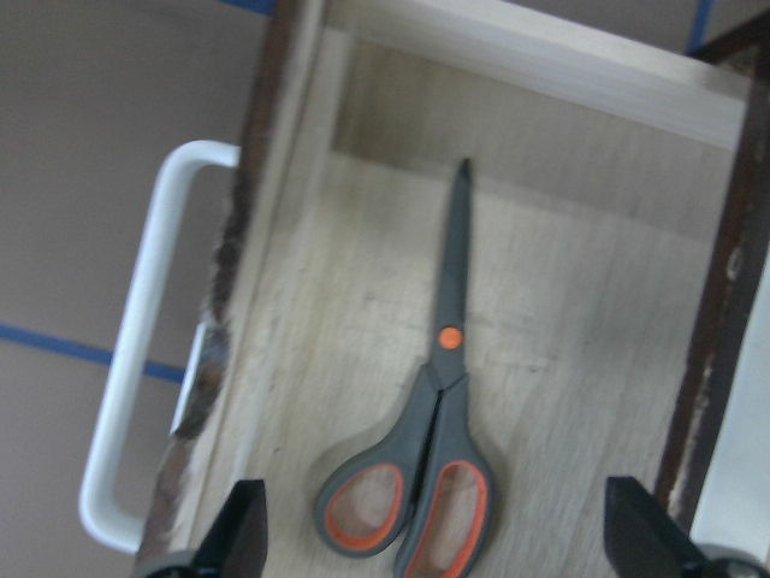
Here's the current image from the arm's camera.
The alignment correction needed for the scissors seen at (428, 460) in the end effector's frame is 0.6 centimeters to the right and 3.0 centimeters down.
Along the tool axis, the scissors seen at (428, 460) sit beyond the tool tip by 9.3 centimeters.
